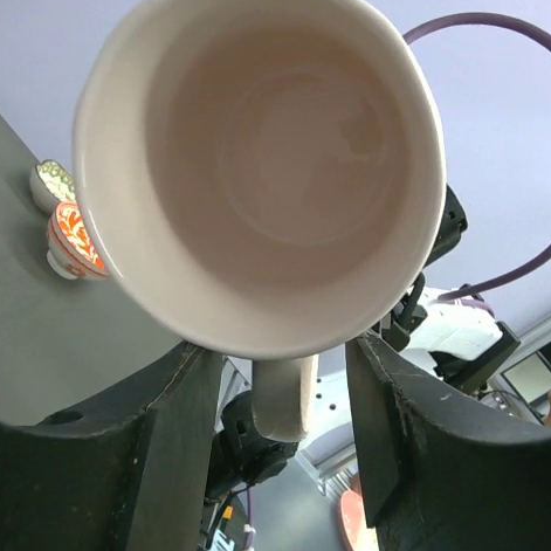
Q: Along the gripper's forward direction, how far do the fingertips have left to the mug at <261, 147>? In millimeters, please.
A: 35mm
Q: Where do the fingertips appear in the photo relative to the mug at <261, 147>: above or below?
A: Below
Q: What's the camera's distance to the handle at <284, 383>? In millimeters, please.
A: 137mm
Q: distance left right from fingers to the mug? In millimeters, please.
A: Left by 6mm
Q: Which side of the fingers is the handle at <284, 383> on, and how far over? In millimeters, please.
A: Right by 1mm
